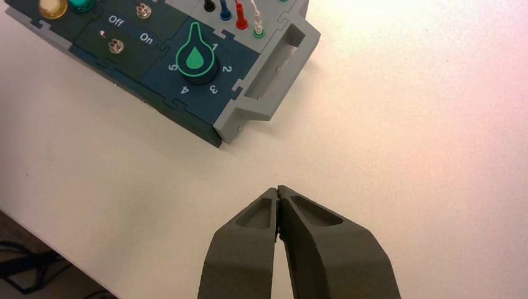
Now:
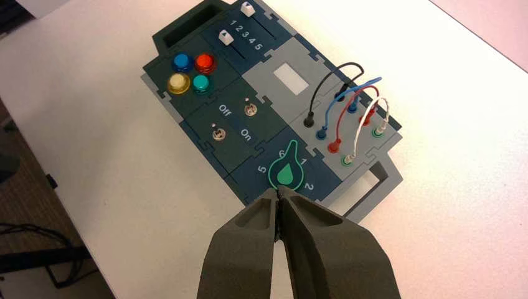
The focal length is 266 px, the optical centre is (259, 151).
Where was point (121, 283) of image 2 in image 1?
[72, 247]
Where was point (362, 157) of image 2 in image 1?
[274, 25]
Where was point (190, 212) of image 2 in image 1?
[124, 152]
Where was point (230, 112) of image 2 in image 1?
[122, 21]
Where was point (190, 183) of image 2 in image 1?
[116, 123]
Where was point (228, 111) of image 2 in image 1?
[120, 21]
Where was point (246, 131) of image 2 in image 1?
[145, 35]
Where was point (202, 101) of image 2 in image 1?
[87, 19]
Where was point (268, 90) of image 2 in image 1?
out of view
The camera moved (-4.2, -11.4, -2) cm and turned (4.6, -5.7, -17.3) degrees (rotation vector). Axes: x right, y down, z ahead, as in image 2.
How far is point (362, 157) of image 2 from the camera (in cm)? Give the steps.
Match in image 1: (274, 25)
Lens distortion: small
Without the rotation = (274, 25) rotated by (-4.6, 5.7, 17.3) degrees = (333, 62)
Shift in y = 62 - 157 = -95 px
Pixels from centre = 62 - 151 = -89 px
Depth = (focal length * move down - pixels from centre * move ahead) / shift = (266 * (-11.4) - (-89) * (-2)) / (-95) = (-3032.4 - 178) / (-95) = -3210.4 / (-95) = 33.8 cm
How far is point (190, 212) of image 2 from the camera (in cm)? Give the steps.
Match in image 1: (124, 152)
Lens distortion: small
Without the rotation = (124, 152) rotated by (-4.6, 5.7, 17.3) degrees = (158, 138)
Shift in y = 138 - 212 = -74 px
Pixels from centre = 138 - 151 = -13 px
Depth = (focal length * move down - pixels from centre * move ahead) / shift = (266 * (-11.4) - (-13) * (-2)) / (-74) = (-3032.4 - 26) / (-74) = -3058.4 / (-74) = 41.3 cm
